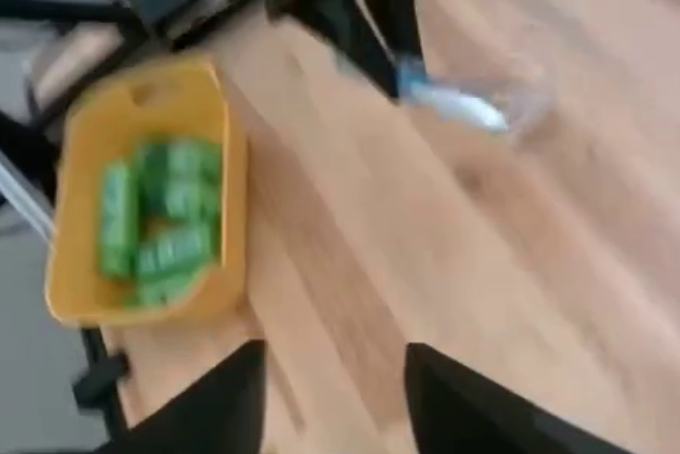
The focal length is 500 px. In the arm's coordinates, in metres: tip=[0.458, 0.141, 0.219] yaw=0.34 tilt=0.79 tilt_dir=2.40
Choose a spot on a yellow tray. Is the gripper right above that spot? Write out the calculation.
Yellow tray: at (207, 113)
Spot straight below the gripper: (464, 414)
Offset right in the image ≈ -0.180 m
Offset up in the image ≈ 0.248 m
Image right, in the arm's axes = (cos(yaw), sin(yaw)) = (cos(0.34), sin(0.34)) = (0.943, 0.333)
Image up, in the arm's axes = (-sin(yaw), cos(yaw)) = (-0.333, 0.943)
Move = offset right × image right + offset up × image up = -0.180 × (0.943, 0.333) + 0.248 × (-0.333, 0.943) = (-0.252, 0.174) m
Goal = tip + move = (0.458, 0.141) + (-0.252, 0.174) = (0.206, 0.315) m
Distance to move = √((-0.252)² + 0.174²) = 0.306 m
Lined up (within 0.02 m)? 0.306 ≥ 0.02, so no
